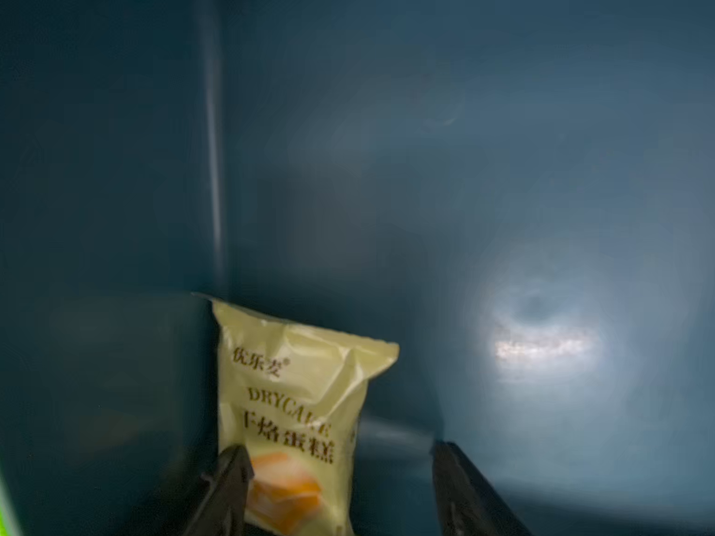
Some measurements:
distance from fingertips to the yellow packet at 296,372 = 1.3 in.
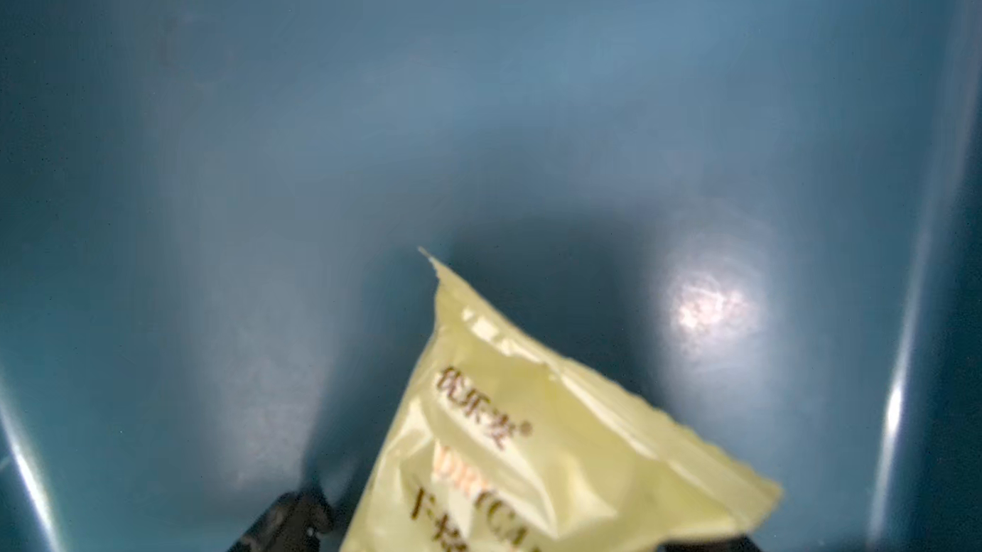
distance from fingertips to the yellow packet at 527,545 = 1.5 in.
